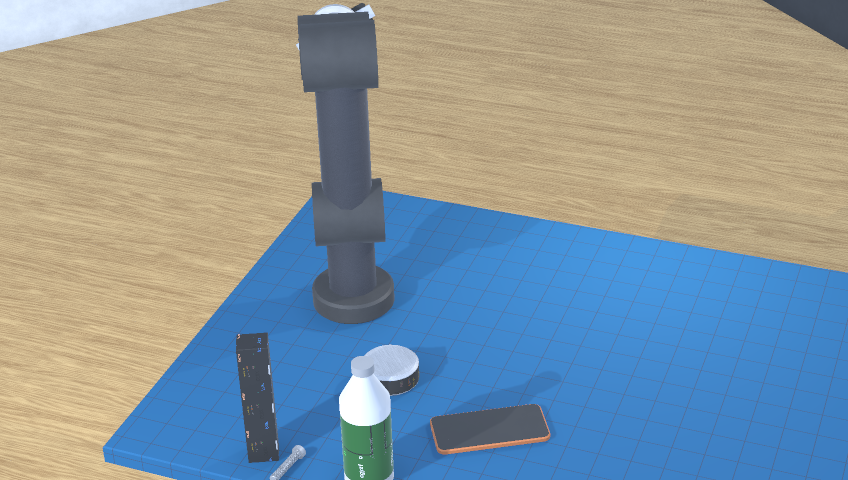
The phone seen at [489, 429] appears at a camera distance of 2.21 meters.
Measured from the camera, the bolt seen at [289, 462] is 2.15 meters away.
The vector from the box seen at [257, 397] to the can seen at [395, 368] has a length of 0.25 meters.
